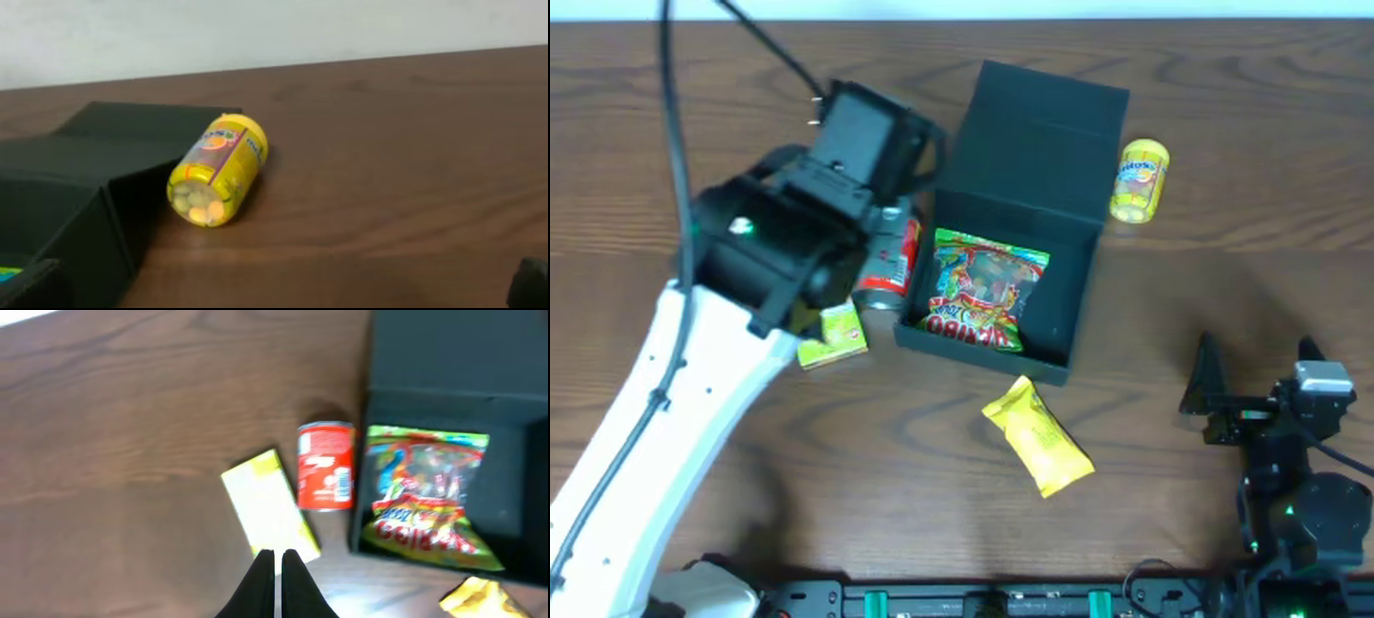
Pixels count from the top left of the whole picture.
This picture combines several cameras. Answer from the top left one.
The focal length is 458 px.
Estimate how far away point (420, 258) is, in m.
0.310
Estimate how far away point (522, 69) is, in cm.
53.9
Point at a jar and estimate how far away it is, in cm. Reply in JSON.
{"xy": [218, 169], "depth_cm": 33.1}
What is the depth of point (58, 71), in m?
0.623
